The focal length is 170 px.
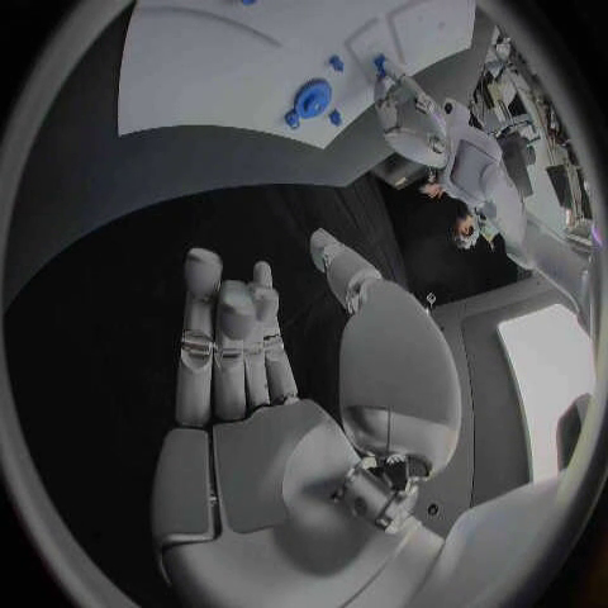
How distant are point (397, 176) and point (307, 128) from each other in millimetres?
1807

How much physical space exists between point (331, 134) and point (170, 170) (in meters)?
0.323

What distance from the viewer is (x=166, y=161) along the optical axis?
156 millimetres

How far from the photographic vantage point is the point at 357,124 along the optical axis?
308 millimetres

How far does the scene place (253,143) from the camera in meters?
0.236

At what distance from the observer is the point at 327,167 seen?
48.2cm

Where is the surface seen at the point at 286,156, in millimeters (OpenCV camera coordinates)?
(-28, -260, 324)

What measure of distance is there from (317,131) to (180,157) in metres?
0.254

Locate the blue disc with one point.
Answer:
(313, 96)

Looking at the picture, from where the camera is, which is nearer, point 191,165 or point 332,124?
point 191,165

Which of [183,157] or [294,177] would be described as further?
[294,177]

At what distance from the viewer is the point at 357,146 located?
415 mm

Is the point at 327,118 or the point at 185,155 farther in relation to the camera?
the point at 327,118

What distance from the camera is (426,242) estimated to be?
255.9cm

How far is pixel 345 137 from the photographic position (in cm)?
34.7

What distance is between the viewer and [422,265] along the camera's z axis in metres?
2.758

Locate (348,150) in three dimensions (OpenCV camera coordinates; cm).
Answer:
(14.8, -36.8, 42.1)
